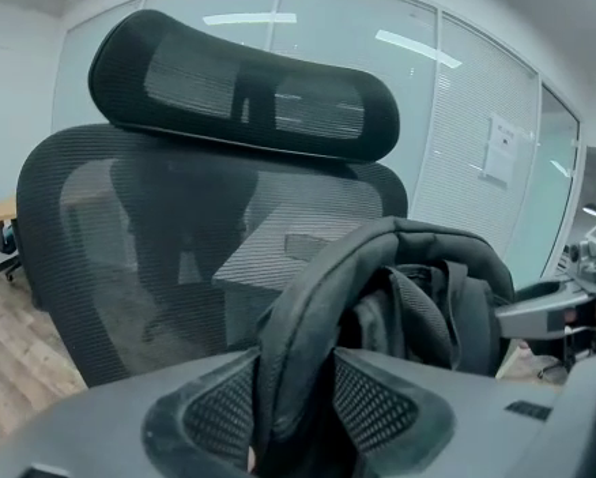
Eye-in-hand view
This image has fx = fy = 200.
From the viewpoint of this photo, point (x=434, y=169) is 110.8 centimeters away.
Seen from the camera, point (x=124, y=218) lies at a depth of 15.9 centimeters.
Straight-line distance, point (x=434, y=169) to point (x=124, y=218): 144.4 centimeters.
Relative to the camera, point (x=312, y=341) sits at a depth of 9.4 centimeters.
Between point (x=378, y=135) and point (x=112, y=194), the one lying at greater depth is point (x=378, y=135).
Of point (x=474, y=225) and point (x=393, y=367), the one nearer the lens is point (x=393, y=367).
